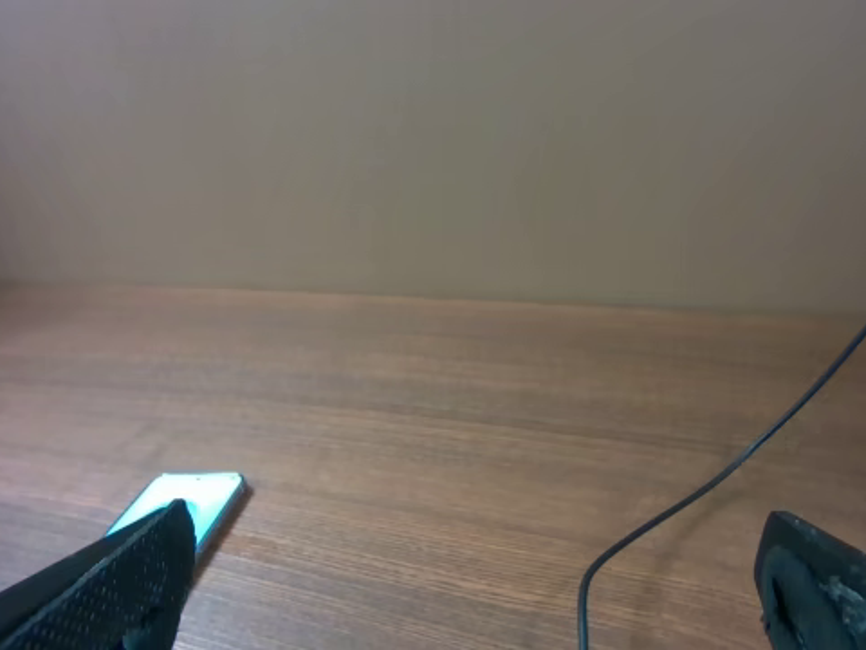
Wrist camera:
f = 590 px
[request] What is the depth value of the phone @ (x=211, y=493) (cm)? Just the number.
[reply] 37.9
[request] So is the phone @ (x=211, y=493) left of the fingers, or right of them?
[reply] left
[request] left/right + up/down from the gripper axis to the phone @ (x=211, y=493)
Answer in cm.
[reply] left: 17.3 and down: 18.7
